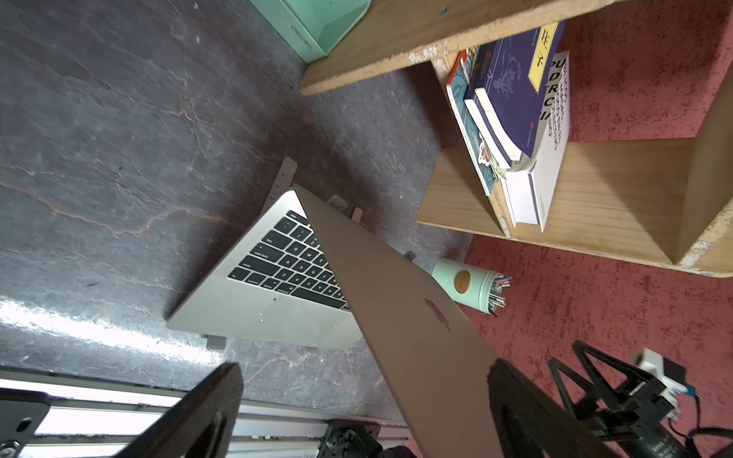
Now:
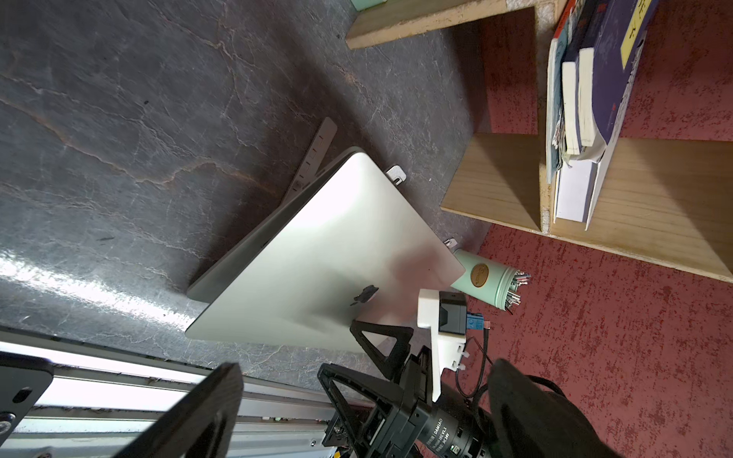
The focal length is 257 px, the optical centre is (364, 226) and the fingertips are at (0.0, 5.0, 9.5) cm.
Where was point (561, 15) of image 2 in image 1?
[453, 65]
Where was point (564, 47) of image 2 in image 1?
[465, 87]
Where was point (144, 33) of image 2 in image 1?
[116, 114]
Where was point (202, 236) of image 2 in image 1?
[178, 273]
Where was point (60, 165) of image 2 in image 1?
[51, 228]
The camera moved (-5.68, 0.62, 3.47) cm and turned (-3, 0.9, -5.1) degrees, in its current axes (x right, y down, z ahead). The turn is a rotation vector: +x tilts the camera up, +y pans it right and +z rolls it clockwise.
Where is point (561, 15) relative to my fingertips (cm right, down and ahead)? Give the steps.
In image 1: (453, 65)
Lens distortion: small
Without the rotation = (453, 65) rotated by (3, -0.9, 5.1) degrees = (466, 55)
Disparity in x = 466 − 561 = -95 px
Pixels from centre = 466 − 364 = 102 px
Depth = (focal length × move right − pixels from centre × move ahead) ÷ disparity = (257 × (-5.68) − 102 × 3.47) ÷ (-95) = (-1459.76 − 353.94) ÷ (-95) = -1813.7 ÷ (-95) = 19.1 cm
Right of the camera ≈ 14.7 cm
Down from the camera ≈ -14.8 cm
From the fingertips = (right, down, depth) − fingertips = (14.7, -14.8, 19.1) − (0.0, 5.0, 9.5) = (14.7, -19.8, 9.6) cm
Between the fingers? no
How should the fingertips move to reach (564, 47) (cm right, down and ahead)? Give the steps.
In image 1: (465, 87)
Lens distortion: small
Without the rotation = (465, 87) rotated by (3, -0.9, 5.1) degrees = (476, 80)
Disparity in x = 476 − 564 = -88 px
Pixels from centre = 476 − 364 = 112 px
Depth = (focal length × move right − pixels from centre × move ahead) ÷ disparity = (257 × (-5.68) − 112 × 3.47) ÷ (-88) = (-1459.76 − 388.64) ÷ (-88) = -1848.4 ÷ (-88) = 21.0 cm
Right of the camera ≈ 16.5 cm
Down from the camera ≈ -13.8 cm
From the fingertips = (right, down, depth) − fingertips = (16.5, -13.8, 21.0) − (0.0, 5.0, 9.5) = (16.5, -18.8, 11.5) cm
Between the fingers? no
